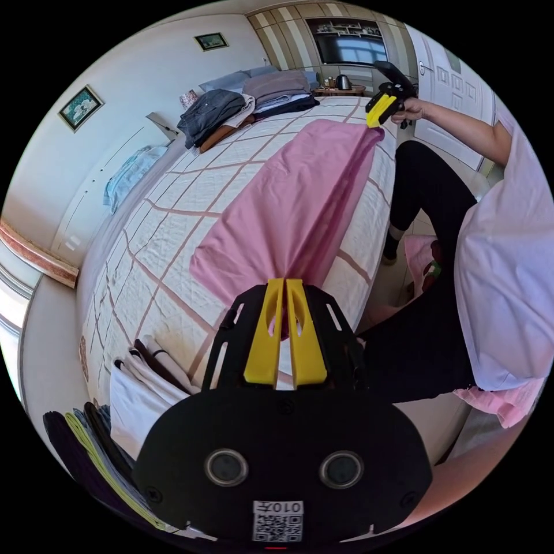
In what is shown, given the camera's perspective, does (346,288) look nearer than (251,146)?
Yes

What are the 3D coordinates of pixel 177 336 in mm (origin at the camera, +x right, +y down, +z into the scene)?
(-186, 99, 253)

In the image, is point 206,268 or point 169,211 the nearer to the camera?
point 206,268

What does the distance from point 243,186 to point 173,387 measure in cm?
41.7

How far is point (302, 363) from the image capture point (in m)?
0.067

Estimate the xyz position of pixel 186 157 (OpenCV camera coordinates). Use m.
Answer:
(-0.518, -0.696, 0.648)

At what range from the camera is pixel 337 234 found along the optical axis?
0.229 meters

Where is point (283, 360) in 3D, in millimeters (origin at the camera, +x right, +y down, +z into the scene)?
(6, 104, 202)

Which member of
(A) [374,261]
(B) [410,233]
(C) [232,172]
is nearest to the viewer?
(A) [374,261]

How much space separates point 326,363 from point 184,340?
0.266m

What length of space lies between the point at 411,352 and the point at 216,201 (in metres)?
0.549

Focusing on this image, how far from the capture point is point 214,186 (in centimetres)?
38.9

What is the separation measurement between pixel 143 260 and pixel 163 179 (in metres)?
0.599

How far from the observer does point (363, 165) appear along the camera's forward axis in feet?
0.880

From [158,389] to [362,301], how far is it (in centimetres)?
34.9

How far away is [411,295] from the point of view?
0.651m

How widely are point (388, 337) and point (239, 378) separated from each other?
35.3 centimetres

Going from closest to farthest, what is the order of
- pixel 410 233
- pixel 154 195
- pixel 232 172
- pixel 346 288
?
pixel 346 288 < pixel 232 172 < pixel 154 195 < pixel 410 233

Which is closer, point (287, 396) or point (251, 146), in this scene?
point (287, 396)

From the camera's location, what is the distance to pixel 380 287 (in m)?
0.763

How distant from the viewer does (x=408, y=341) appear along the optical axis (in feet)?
0.826

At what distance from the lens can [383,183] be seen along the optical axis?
0.288 m

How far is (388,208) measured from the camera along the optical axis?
293mm
